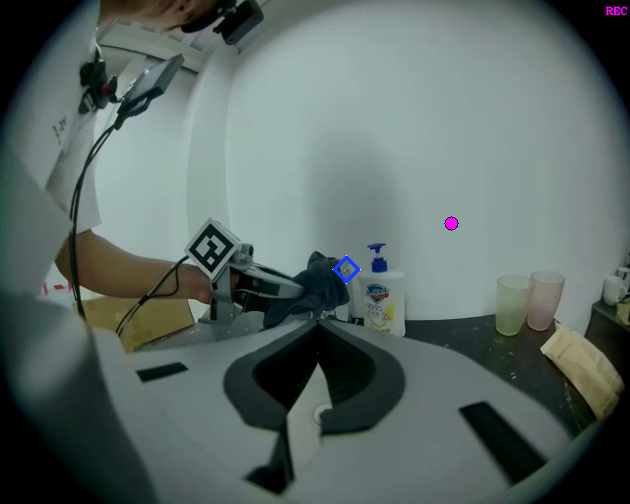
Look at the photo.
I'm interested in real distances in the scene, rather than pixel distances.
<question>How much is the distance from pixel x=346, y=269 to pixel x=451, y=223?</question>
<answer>27.2 centimeters</answer>
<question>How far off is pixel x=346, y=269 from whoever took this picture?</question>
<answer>33.5 centimeters</answer>
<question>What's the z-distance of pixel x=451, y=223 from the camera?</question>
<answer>27.0 centimeters</answer>
